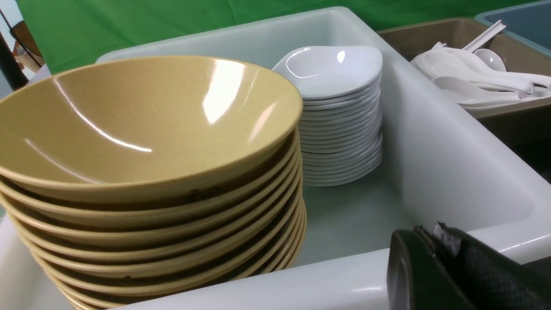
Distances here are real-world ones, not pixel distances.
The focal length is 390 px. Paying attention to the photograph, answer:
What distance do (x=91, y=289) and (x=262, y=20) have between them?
527 millimetres

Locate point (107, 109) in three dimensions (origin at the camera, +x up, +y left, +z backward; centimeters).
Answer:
(4.6, 15.4, -35.5)

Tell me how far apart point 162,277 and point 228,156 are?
13.0 centimetres

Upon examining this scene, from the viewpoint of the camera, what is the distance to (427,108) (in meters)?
0.377

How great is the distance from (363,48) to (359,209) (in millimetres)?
191

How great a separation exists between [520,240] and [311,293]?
129 millimetres

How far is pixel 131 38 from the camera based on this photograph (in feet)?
2.091

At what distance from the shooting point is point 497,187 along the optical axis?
0.288m

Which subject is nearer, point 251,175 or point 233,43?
point 251,175

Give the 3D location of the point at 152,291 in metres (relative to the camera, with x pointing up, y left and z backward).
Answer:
(-0.080, 0.076, -0.237)

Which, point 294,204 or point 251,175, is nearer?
point 251,175

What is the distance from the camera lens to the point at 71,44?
62.6cm

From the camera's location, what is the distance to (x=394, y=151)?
1.518 feet

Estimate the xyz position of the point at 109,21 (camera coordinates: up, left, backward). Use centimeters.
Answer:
(21.8, 26.4, -61.7)

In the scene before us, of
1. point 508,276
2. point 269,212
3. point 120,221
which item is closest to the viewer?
point 508,276

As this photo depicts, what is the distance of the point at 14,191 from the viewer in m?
0.218

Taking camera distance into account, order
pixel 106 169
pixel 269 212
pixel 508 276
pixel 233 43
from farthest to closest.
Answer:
pixel 233 43, pixel 106 169, pixel 269 212, pixel 508 276

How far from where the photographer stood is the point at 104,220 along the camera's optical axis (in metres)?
0.210

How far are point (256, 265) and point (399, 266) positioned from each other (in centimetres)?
17.8

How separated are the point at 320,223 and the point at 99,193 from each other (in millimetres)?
303

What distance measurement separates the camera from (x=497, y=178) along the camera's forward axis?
0.947ft

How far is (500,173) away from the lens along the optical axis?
0.936ft

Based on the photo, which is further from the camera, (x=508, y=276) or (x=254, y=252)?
(x=254, y=252)
